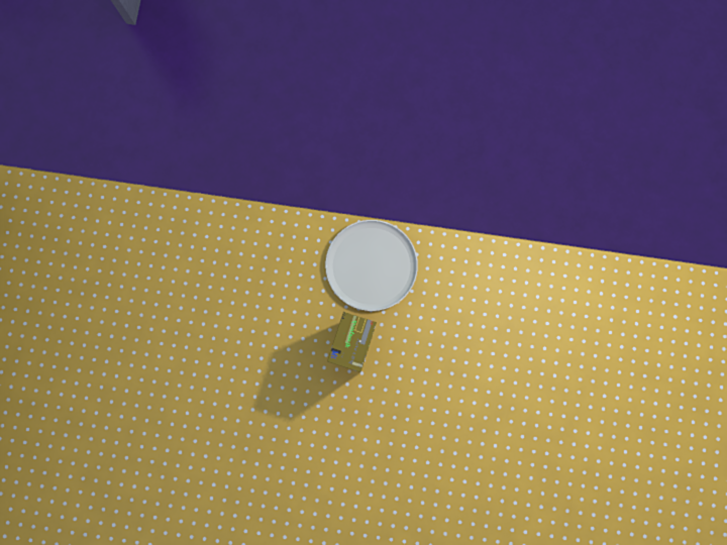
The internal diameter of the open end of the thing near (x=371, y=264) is 17.2 cm.
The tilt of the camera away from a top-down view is 8°.
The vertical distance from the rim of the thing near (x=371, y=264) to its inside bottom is 1.4 cm.
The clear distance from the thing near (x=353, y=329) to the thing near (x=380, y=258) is 2.6 cm.
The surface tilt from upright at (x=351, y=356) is 90°.
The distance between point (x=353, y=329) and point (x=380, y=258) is 23.3 cm.
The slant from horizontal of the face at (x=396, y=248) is 0°.
